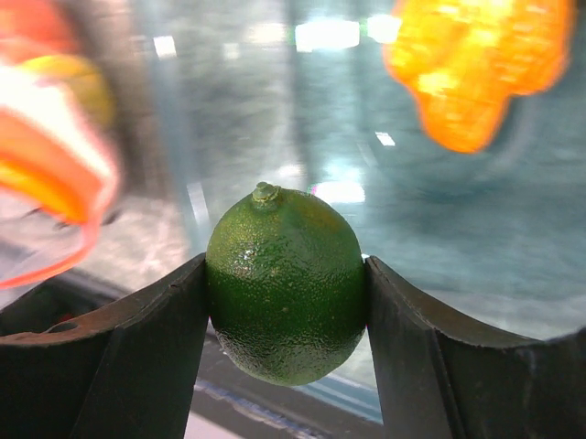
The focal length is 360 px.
breadth of the green fruit: 5 cm.
the green fruit camera distance: 11 cm.
